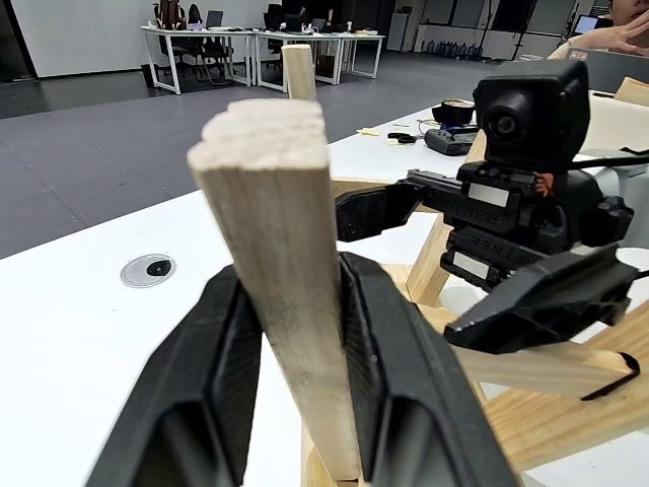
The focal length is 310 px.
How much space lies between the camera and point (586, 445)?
14.4cm

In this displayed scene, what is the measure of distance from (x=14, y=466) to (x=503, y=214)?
1.066 ft

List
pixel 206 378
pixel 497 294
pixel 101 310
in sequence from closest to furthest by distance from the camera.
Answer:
pixel 206 378 < pixel 497 294 < pixel 101 310

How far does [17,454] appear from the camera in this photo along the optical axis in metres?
0.195

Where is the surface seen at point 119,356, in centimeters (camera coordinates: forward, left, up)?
(25.8, 16.9, -8.5)

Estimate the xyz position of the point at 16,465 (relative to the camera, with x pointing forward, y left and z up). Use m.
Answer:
(0.190, 0.196, -0.136)

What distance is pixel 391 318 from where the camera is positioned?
0.062 metres

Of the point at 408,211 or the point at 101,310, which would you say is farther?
the point at 101,310

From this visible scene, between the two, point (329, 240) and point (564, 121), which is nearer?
point (329, 240)

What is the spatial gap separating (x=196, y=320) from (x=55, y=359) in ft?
0.912

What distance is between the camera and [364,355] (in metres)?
0.060

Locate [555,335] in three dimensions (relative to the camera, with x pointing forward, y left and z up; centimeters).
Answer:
(11.3, -8.6, -2.9)

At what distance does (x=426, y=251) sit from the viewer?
274 mm

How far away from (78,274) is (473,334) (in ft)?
1.254

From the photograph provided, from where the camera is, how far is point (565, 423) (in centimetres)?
14.8

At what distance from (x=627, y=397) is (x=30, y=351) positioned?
0.395 metres

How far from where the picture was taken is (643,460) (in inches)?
8.54

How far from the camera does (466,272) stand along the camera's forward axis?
166 mm

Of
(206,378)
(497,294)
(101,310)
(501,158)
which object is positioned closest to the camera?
(206,378)

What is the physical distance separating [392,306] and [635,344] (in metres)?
0.142

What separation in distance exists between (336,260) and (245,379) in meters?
0.033

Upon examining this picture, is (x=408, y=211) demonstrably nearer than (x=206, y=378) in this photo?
No

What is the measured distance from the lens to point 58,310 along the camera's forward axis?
0.288 meters
